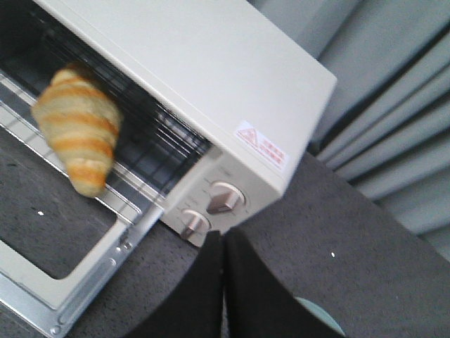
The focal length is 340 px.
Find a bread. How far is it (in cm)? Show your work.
Position in the image: (79, 119)
Endpoints: (53, 77), (109, 170)
Size in pixels = √((109 − 53)² + (170 − 77)²) = 109 px
Physical size ≈ 11.0 cm
Depth = focal length × physical size ÷ size in pixels = 340 × 11.0 ÷ 109 = 34.3 cm
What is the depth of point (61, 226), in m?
0.387
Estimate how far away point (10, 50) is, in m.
0.402
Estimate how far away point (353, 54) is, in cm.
54.2
